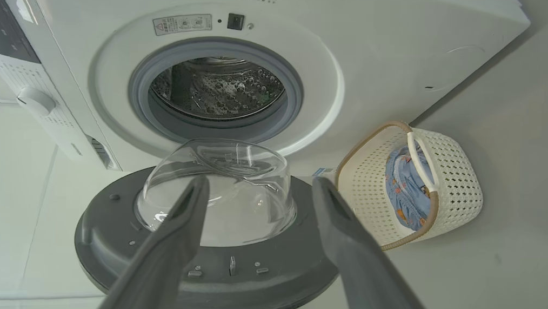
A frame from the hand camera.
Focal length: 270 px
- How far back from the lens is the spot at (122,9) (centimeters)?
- About 30.6 centimeters from the camera.
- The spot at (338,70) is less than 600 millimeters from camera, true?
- Yes
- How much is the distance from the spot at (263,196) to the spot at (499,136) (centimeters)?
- Looks like 41.6 centimeters.
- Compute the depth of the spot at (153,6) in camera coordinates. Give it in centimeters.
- About 31.2 centimeters from the camera.
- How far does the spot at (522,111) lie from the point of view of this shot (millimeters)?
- It's roughly 443 millimeters from the lens.
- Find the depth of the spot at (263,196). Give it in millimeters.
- Close to 408 millimeters.
